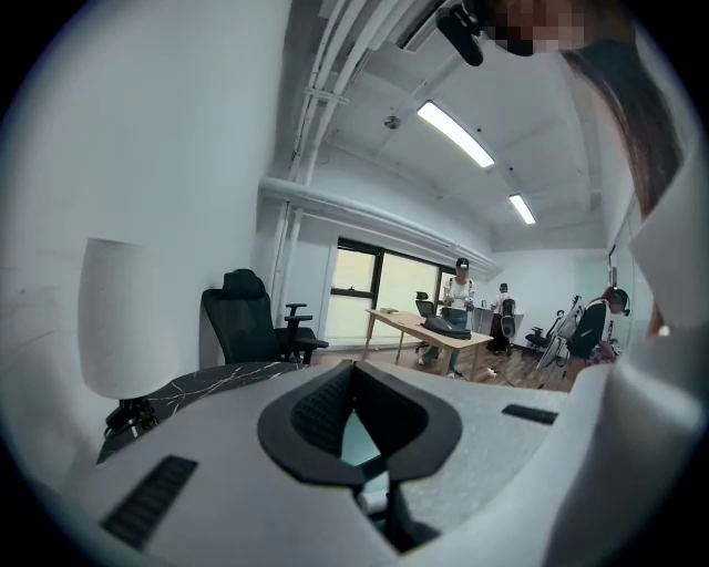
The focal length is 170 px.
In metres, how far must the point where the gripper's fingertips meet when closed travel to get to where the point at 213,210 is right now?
1.138

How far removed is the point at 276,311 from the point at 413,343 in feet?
9.157

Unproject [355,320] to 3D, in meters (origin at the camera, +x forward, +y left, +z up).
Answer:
(2.946, -0.052, -0.708)

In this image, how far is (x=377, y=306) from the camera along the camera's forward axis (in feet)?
10.268

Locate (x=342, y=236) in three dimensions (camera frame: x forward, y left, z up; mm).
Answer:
(2601, 148, 721)

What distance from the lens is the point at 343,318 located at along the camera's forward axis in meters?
2.848

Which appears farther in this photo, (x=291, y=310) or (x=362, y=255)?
(x=362, y=255)

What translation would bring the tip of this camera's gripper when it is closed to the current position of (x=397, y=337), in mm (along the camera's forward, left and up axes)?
(3207, -933, -1117)

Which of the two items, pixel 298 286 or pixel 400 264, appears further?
pixel 400 264

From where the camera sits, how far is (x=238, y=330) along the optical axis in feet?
3.117

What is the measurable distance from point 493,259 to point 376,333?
4154 millimetres

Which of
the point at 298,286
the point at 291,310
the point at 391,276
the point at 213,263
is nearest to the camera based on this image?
the point at 213,263

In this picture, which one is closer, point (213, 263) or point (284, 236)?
point (213, 263)

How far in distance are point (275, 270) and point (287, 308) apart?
0.526 m

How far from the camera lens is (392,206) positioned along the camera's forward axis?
8.820 ft

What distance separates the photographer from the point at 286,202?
6.351 feet

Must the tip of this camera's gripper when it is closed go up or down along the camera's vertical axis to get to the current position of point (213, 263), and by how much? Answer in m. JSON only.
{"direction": "up", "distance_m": 0.174}

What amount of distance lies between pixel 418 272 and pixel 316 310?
2.343m

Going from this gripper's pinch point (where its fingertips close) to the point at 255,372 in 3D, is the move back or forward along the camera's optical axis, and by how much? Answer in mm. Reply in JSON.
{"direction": "forward", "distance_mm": 405}

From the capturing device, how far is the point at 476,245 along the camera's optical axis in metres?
3.792

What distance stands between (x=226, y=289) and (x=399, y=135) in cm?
300.7

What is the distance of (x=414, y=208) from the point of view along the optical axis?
2.888 m

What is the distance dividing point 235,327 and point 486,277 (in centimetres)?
579.0

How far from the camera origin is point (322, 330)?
2540 mm

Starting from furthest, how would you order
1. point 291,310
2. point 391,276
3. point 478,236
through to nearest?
point 478,236 → point 391,276 → point 291,310

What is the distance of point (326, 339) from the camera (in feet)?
8.870

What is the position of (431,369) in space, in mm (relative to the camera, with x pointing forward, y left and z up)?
(2314, -1257, -1398)
